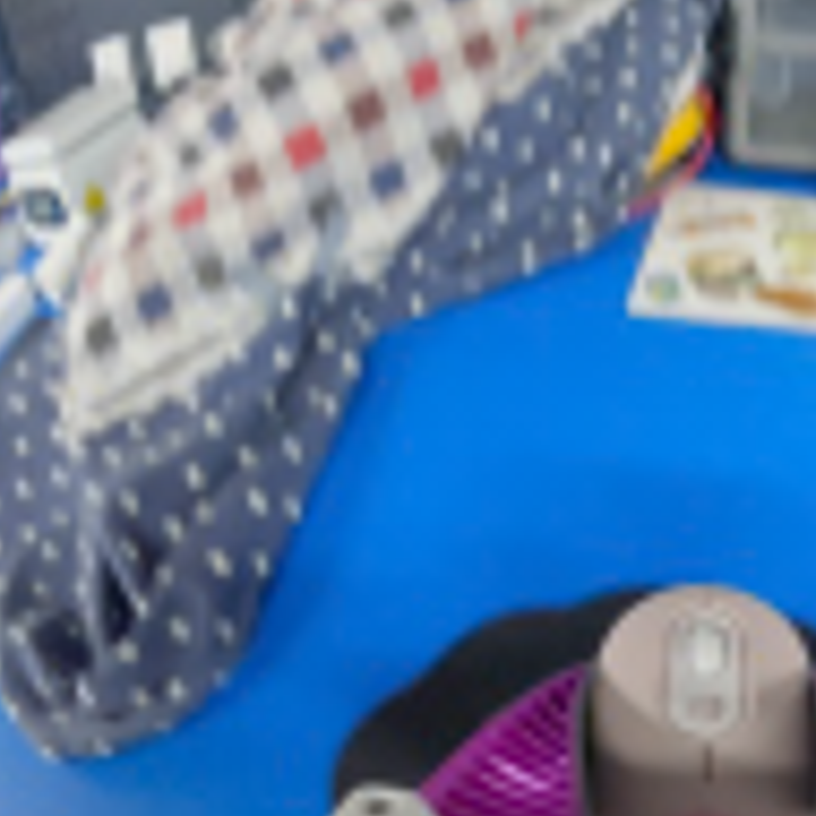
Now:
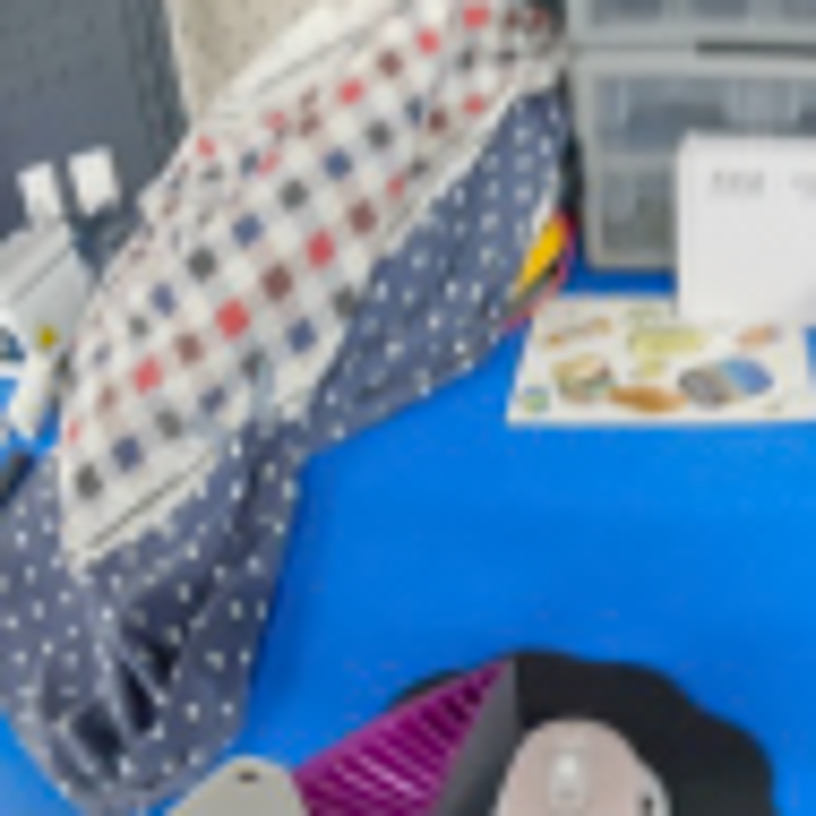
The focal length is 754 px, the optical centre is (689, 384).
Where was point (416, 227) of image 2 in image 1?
[543, 71]
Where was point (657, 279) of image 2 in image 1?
[808, 178]
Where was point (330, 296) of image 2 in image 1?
[430, 136]
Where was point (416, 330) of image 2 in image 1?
[529, 193]
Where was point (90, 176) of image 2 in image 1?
[167, 48]
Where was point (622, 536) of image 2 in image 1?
[769, 455]
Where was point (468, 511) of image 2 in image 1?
[573, 407]
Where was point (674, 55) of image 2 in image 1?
out of view
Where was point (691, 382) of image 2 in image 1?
out of view
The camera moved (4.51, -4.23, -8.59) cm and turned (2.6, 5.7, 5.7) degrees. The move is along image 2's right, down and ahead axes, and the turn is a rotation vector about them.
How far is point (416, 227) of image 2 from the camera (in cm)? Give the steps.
In image 1: (543, 71)
Lens distortion: too large to triangulate
Depth by eye ~ 48.1 cm
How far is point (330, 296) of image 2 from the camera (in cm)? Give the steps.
In image 1: (430, 136)
Lens distortion: too large to triangulate
Depth by eye ~ 44.5 cm
